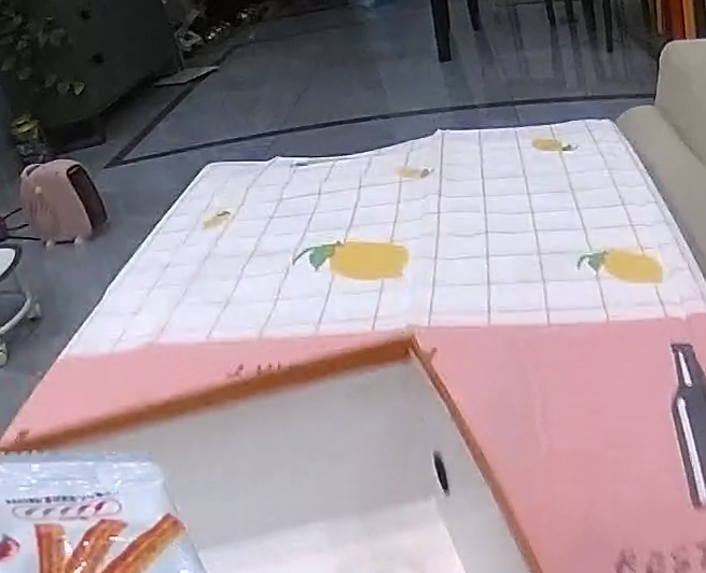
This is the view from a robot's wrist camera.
does the spot at pixel x=2, y=385 sit closer to the lens than the spot at pixel x=153, y=354 does
A: No
B: Yes

A: No

Taking the spot at pixel x=10, y=516 as the reference, how far behind it is the spot at pixel x=457, y=304 in depth?
A: 528 mm
B: 852 mm
C: 1377 mm
D: 327 mm

A: 528 mm

Verify: the spot at pixel x=632, y=348 has smaller depth from the camera than the spot at pixel x=387, y=257.
A: Yes
B: No

A: Yes

Tell me the distance from the viewpoint to the spot at pixel x=377, y=261.
A: 1146 mm
B: 332 mm
C: 758 mm
D: 502 mm

C: 758 mm

